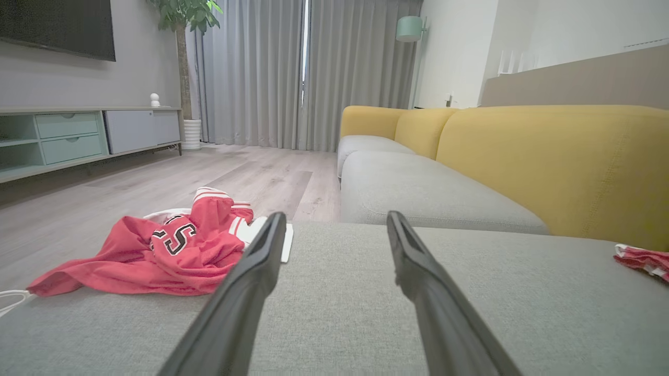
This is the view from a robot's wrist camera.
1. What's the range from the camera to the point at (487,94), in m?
Maybe 1.71 m.
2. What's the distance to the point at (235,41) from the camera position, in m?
It's 3.36 m away.
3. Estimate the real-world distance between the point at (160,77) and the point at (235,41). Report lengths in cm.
Around 115 cm.
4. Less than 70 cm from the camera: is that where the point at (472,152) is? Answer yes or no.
no
